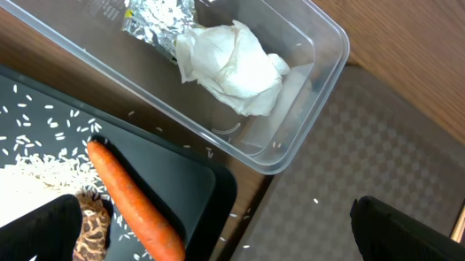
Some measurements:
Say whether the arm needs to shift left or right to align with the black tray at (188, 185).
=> left
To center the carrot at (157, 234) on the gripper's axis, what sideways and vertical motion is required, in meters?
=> left by 0.054 m, down by 0.138 m
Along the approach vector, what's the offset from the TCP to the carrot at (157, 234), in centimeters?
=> 10.7 cm
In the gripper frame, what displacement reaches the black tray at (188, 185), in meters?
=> left by 0.030 m, down by 0.123 m, forward by 0.154 m
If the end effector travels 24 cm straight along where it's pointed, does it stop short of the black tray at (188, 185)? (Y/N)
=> N
